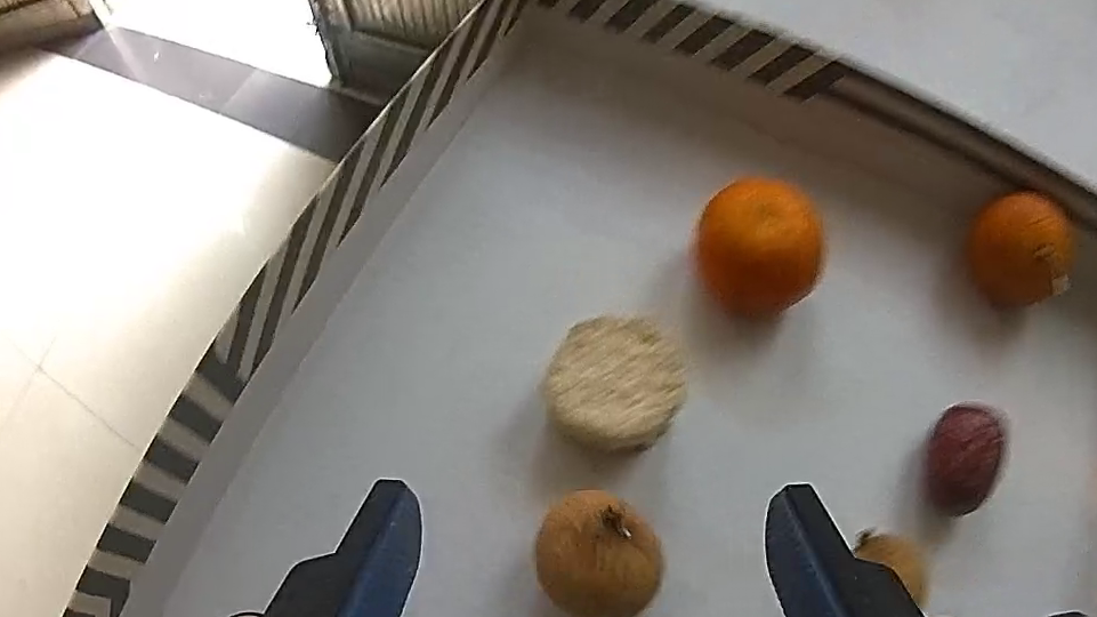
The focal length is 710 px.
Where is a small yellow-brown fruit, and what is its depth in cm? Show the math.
Position in the image: (596, 545)
Opposite edges: (544, 518), (651, 599)
Size in the image = sqrt((651 - 544)^2 + (599 - 518)^2) = 134 px
Physical size ≈ 2.8 cm
Depth = focal length * physical size / size in the image = 710 * 2.8 / 134 = 14.8 cm
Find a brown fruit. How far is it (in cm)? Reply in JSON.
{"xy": [964, 458], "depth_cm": 15.1}
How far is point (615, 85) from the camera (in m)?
0.21
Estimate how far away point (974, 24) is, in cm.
24.5
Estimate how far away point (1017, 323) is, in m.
0.18
